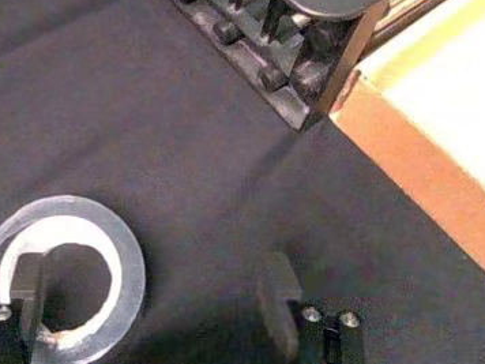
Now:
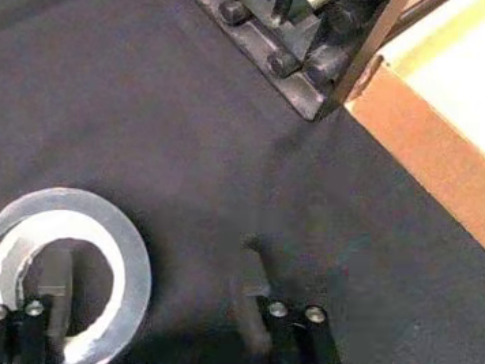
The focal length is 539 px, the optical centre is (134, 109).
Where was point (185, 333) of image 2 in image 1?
[185, 324]
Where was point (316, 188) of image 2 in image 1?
[304, 192]
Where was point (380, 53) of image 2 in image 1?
[358, 68]
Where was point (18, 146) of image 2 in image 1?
[30, 157]
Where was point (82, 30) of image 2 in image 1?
[87, 50]
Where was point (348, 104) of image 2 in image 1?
[332, 114]
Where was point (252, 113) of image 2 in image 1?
[244, 124]
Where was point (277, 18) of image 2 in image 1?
[265, 37]
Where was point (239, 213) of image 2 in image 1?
[233, 215]
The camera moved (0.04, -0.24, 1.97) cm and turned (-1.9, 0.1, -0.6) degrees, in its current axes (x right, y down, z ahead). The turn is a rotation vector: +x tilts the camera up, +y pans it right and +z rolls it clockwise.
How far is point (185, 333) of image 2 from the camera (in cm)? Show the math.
Match in image 1: (185, 324)
Lens distortion: small
With the camera's turn undone = (185, 324) rotated by (1.9, -0.1, 0.6) degrees = (181, 304)
Disparity in y = 304 - 333 = -29 px
Pixels from centre = 304 - 109 = 195 px
Depth = (focal length × move down - pixels from centre × move ahead) / disparity = (539 × (-0.24) - 195 × 1.97) / (-29) = (-129.36 - 384.15) / (-29) = -513.51 / (-29) = 17.7 cm
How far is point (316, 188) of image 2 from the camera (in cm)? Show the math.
Match in image 1: (304, 192)
Lens distortion: small
With the camera's turn undone = (304, 192) rotated by (1.9, -0.1, 0.6) degrees = (301, 176)
Disparity in x = 301 - 316 = -15 px
Pixels from centre = 301 - 134 = 167 px
Depth = (focal length × move right - pixels from centre × move ahead) / disparity = (539 × 0.04 - 167 × 1.97) / (-15) = (21.56 - 328.99) / (-15) = -307.43 / (-15) = 20.5 cm
